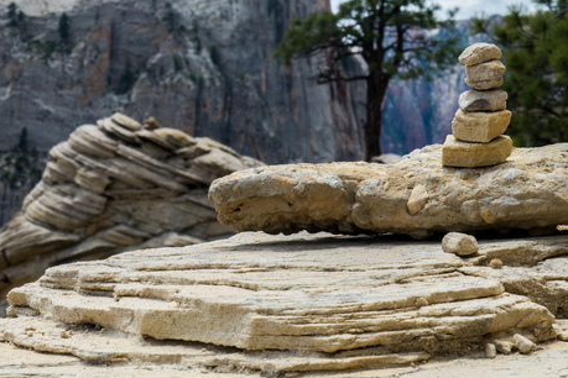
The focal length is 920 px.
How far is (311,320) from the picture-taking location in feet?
24.9

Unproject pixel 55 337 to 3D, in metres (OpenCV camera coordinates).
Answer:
(-2.18, 1.42, 8.67)

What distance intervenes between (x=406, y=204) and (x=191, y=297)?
3.31 m

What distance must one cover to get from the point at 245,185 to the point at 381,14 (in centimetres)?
1821

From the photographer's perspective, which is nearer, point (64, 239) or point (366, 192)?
point (366, 192)

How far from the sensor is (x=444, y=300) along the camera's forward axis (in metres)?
8.17

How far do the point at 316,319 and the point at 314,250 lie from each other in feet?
8.99

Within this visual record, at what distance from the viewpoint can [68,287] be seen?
1013cm

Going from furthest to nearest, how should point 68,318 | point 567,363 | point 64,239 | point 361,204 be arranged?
1. point 64,239
2. point 361,204
3. point 68,318
4. point 567,363

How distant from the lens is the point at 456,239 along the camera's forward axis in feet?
30.6

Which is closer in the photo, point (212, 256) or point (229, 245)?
point (212, 256)

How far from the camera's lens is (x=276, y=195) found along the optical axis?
10.8 meters

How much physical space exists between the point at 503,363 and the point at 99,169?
19.5 m

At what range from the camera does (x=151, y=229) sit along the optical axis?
25995mm

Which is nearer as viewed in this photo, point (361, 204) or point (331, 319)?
point (331, 319)

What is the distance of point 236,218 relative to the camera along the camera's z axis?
1116cm

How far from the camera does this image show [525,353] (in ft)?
26.1

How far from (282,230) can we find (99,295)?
301cm

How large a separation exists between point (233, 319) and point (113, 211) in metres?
18.8

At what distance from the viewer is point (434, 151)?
11.3 meters

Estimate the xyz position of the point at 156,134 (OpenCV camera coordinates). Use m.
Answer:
(-3.67, -1.58, 26.24)

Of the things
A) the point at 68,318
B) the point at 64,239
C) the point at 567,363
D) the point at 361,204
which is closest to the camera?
the point at 567,363

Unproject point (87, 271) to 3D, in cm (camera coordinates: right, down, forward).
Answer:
(-213, 89, 984)
